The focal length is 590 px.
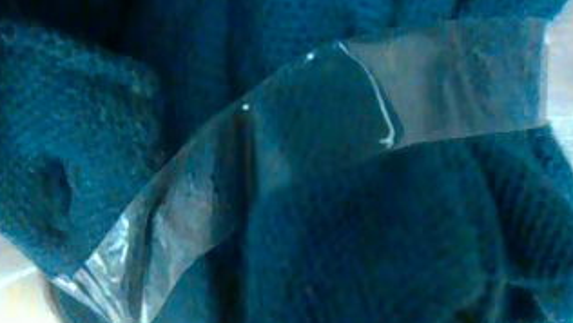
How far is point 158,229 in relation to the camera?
9.5 cm

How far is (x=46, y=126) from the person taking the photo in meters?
0.100

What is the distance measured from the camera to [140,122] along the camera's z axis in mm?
97

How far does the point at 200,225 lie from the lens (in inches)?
3.62

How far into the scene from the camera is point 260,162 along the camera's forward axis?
0.088 m
